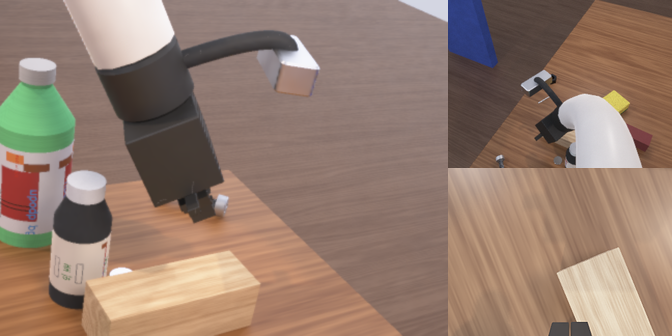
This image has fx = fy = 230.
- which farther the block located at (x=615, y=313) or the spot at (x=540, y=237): the spot at (x=540, y=237)
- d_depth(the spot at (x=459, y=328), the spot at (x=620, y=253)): 0.049m
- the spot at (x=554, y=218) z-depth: 0.211m
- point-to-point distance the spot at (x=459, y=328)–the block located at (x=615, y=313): 0.147m
